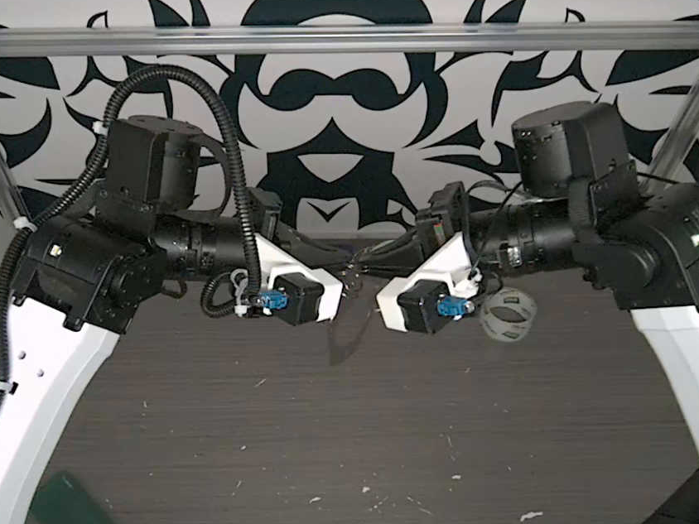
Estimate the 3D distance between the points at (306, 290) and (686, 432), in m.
0.293
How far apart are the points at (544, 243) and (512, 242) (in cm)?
2.3
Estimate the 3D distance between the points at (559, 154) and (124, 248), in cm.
30.9
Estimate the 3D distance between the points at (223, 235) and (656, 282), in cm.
31.2
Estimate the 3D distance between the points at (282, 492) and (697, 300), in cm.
64.5
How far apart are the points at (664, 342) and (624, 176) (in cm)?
11.8
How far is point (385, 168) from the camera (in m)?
1.162
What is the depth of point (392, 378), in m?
1.037
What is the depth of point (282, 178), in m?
1.166
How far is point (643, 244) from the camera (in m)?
0.398
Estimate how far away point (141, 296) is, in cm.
44.4
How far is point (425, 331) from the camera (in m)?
0.446
